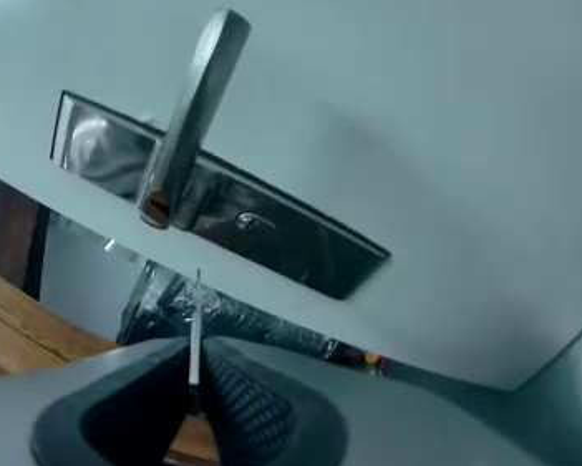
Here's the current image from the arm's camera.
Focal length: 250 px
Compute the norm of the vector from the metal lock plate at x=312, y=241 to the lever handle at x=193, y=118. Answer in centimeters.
15.1 cm.
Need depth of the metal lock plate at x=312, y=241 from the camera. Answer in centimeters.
22.8 cm.
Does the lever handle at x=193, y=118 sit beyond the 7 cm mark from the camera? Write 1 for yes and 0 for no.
1
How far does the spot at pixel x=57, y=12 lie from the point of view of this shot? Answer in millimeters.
94 mm.
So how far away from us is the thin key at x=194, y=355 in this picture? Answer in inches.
3.9 in.
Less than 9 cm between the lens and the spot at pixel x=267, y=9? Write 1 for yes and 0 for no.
0
